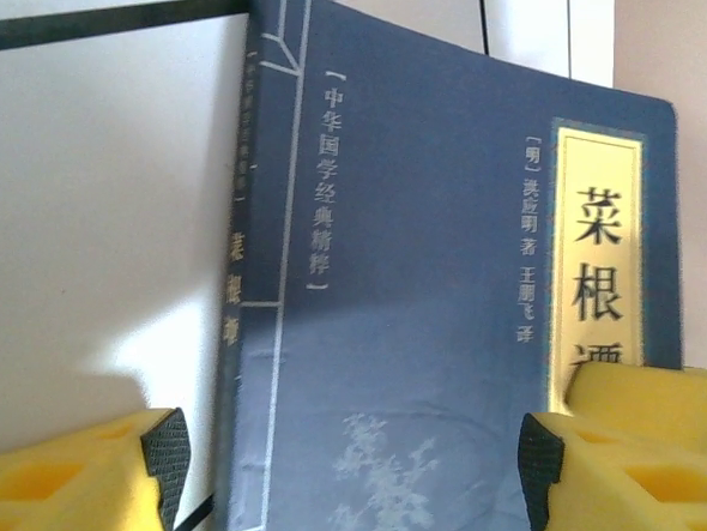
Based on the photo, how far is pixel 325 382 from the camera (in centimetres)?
10.8

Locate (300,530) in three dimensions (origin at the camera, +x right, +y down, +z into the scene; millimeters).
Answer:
(-12, 59, 106)

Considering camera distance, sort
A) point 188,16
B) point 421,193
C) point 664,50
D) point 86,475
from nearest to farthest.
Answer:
point 86,475 → point 188,16 → point 421,193 → point 664,50

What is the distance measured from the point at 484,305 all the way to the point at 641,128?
0.258 feet

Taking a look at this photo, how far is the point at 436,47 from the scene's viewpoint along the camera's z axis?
12.1 centimetres

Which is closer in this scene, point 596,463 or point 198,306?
point 596,463

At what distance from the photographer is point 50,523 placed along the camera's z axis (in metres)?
0.055

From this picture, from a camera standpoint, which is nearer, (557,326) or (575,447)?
(575,447)

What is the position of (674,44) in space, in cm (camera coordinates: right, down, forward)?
(24.4, -16.8, 36.1)

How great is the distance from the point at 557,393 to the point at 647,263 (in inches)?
2.00

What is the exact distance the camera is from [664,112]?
0.150 meters

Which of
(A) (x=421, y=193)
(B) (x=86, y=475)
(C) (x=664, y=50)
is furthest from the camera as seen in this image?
(C) (x=664, y=50)

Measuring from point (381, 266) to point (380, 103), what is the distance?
0.039m

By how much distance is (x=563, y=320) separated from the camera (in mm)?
137

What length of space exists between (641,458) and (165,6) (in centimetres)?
11.1

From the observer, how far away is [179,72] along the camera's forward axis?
3.55 inches

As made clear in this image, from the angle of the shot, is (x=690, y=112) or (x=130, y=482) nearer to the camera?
(x=130, y=482)

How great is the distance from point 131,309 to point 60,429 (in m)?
0.024

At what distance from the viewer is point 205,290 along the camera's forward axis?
0.101m

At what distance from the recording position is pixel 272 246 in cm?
10.1

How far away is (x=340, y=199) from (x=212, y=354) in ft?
0.147

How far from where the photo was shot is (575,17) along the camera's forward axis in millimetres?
256

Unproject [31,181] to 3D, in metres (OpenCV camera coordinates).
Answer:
(-0.051, -0.013, 0.074)
